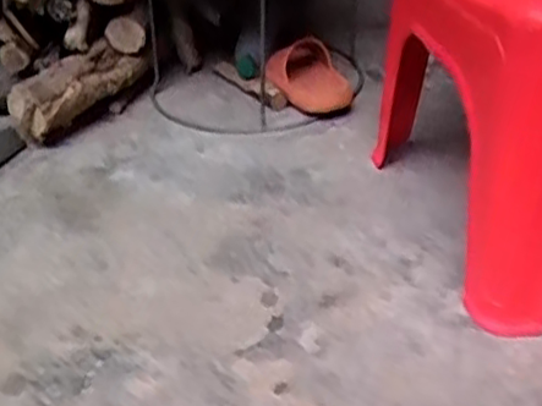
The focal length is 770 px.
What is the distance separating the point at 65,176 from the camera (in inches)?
44.92

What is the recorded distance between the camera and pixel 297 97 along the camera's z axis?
1.34 metres

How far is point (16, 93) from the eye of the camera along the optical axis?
1188mm

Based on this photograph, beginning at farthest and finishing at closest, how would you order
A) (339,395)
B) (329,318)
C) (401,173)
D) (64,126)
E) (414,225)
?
(64,126) > (401,173) > (414,225) > (329,318) > (339,395)

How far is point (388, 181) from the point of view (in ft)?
3.63

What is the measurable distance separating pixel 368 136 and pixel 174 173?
319 mm

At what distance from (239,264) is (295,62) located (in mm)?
530

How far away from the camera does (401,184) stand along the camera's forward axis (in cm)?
109.9

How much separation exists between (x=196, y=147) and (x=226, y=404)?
1.737ft

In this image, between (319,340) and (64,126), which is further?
(64,126)

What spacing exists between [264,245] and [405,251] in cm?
17.5

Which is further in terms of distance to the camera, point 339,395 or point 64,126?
point 64,126

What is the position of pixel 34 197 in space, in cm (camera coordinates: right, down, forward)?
(-33.3, -0.8, 109.8)

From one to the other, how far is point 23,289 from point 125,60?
20.47 inches

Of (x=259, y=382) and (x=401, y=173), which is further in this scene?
(x=401, y=173)

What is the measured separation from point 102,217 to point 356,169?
14.61 inches

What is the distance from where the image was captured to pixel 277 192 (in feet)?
3.51

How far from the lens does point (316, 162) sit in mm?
1092

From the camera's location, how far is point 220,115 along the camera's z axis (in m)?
1.29

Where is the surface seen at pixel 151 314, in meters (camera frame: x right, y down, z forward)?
(-0.134, 0.126, 0.869)

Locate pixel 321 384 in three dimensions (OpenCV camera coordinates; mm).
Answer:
(50, 181, 768)

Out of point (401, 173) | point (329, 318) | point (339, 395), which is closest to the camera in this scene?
point (339, 395)

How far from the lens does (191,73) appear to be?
1.41 meters
